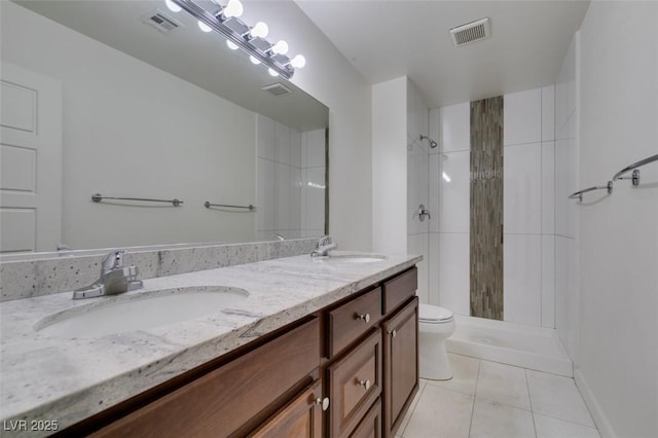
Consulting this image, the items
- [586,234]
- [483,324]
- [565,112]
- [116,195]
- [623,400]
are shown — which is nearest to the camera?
[116,195]

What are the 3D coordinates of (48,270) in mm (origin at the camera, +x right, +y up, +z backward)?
(-690, -128, -736)

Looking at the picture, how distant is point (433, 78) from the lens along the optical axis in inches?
97.0

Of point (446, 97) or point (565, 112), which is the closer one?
point (565, 112)

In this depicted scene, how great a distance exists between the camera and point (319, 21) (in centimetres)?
181

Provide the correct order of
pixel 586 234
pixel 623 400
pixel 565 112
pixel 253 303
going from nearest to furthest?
pixel 253 303, pixel 623 400, pixel 586 234, pixel 565 112

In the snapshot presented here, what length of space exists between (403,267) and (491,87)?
220cm

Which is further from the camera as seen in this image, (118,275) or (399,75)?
(399,75)

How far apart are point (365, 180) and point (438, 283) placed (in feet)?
4.62

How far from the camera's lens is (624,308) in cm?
119

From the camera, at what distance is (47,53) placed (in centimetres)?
75

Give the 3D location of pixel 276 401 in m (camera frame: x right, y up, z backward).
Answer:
(-0.11, -0.38, -0.62)

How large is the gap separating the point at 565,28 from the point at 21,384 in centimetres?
270

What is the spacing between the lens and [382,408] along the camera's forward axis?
1148 millimetres

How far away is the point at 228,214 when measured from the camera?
1261 millimetres

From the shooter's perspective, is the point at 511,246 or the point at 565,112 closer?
the point at 565,112

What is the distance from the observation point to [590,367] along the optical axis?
165 cm

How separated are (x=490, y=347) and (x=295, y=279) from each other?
6.55 ft

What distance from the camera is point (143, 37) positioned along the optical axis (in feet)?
3.15

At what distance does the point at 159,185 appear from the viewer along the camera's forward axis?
1005 millimetres

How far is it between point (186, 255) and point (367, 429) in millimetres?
869

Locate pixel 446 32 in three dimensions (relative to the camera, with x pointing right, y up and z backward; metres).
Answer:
(0.74, 1.17, -1.88)

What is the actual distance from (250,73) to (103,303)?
1.13 meters
